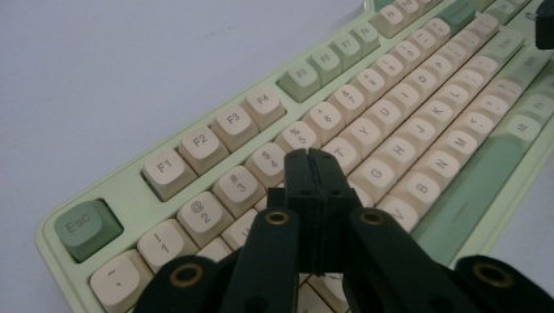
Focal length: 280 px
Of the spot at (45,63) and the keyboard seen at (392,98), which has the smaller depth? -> It looks like the keyboard seen at (392,98) is nearer.
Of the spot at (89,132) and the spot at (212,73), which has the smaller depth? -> It looks like the spot at (89,132) is nearer.
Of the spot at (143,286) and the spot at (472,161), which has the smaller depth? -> It looks like the spot at (143,286) is nearer.
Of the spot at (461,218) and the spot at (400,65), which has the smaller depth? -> It looks like the spot at (461,218) is nearer.
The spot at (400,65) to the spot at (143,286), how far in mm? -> Close to 171 millimetres.
